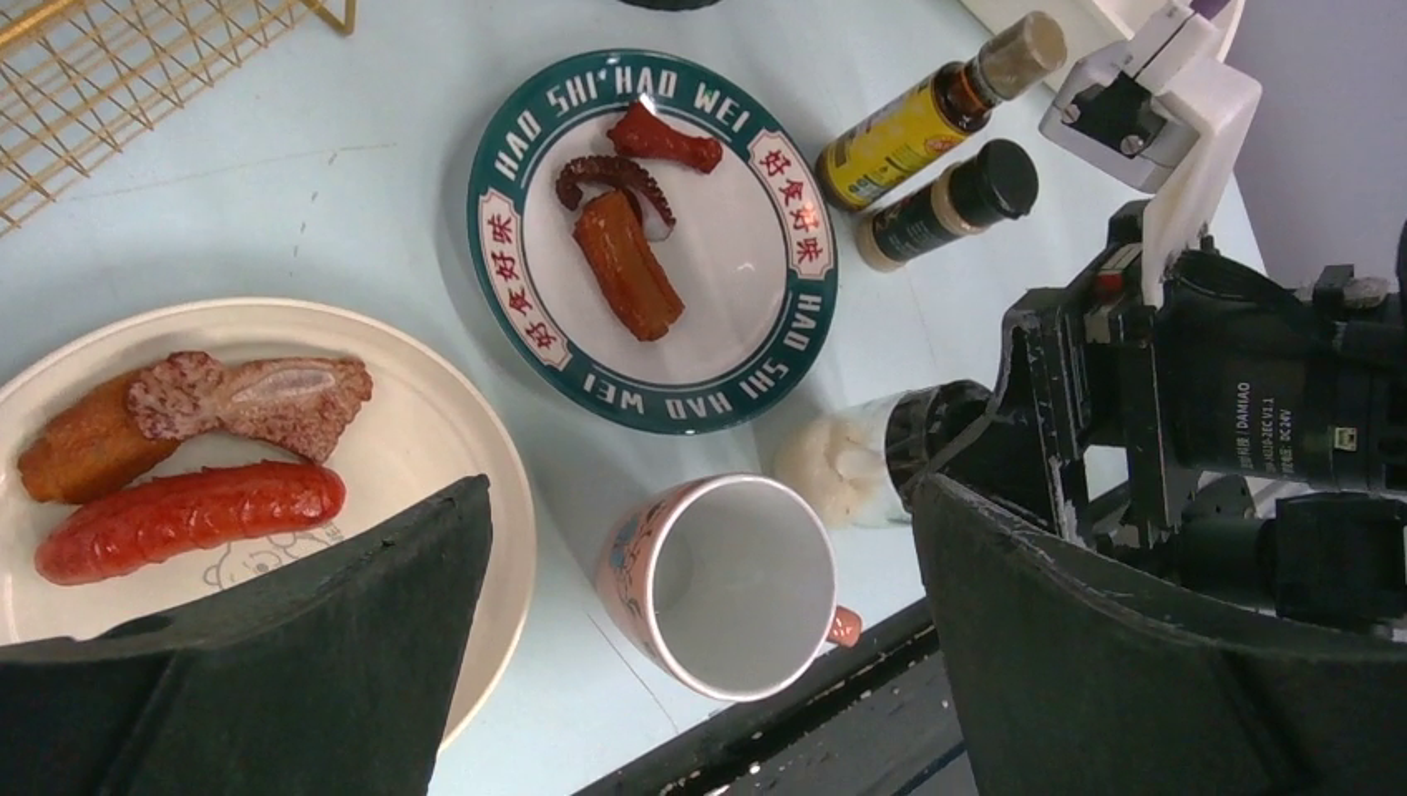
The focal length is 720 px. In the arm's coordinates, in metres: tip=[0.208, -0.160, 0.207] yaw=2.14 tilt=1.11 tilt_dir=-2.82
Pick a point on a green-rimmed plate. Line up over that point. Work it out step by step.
Green-rimmed plate: pixel (691, 382)
Spot straight below the gripper: (527, 511)
Offset right in the picture ≈ 0.085 m
Offset up in the picture ≈ 0.067 m
Picture right, in the arm's axes = (cos(yaw), sin(yaw)) = (cos(2.14), sin(2.14)) = (-0.539, 0.842)
Picture up, in the arm's axes = (-sin(yaw), cos(yaw)) = (-0.842, -0.539)
Move = offset right × picture right + offset up × picture up = 0.085 × (-0.539, 0.842) + 0.067 × (-0.842, -0.539) = (-0.102, 0.035) m
Goal = tip + move = (0.208, -0.160) + (-0.102, 0.035) = (0.106, -0.125) m
Distance to move = √((-0.102)² + 0.035²) = 0.108 m
Lined up before moving (within 0.02 m)? 0.108 ≥ 0.02, so no
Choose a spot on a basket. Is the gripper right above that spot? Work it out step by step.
Basket: pixel (110, 62)
Spot straight below the gripper: (527, 511)
Offset right in the picture ≈ -0.169 m
Offset up in the picture ≈ 0.177 m
Picture right, in the arm's axes = (cos(yaw), sin(yaw)) = (cos(2.14), sin(2.14)) = (-0.539, 0.842)
Picture up, in the arm's axes = (-sin(yaw), cos(yaw)) = (-0.842, -0.539)
Move = offset right × picture right + offset up × picture up = -0.169 × (-0.539, 0.842) + 0.177 × (-0.842, -0.539) = (-0.058, -0.238) m
Goal = tip + move = (0.208, -0.160) + (-0.058, -0.238) = (0.150, -0.398) m
Distance to move = √((-0.058)² + (-0.238)²) = 0.245 m
Lined up (within 0.02 m)? 0.245 ≥ 0.02, so no
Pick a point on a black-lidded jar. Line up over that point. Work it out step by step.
Black-lidded jar: pixel (984, 189)
Spot straight below the gripper: (527, 511)
Offset right in the picture ≈ 0.204 m
Offset up in the picture ≈ 0.157 m
Picture right, in the arm's axes = (cos(yaw), sin(yaw)) = (cos(2.14), sin(2.14)) = (-0.539, 0.842)
Picture up, in the arm's axes = (-sin(yaw), cos(yaw)) = (-0.842, -0.539)
Move = offset right × picture right + offset up × picture up = 0.204 × (-0.539, 0.842) + 0.157 × (-0.842, -0.539) = (-0.242, 0.087) m
Goal = tip + move = (0.208, -0.160) + (-0.242, 0.087) = (-0.034, -0.073) m
Distance to move = √((-0.242)² + 0.087²) = 0.257 m
Lined up before moving (within 0.02 m)? 0.257 ≥ 0.02, so no
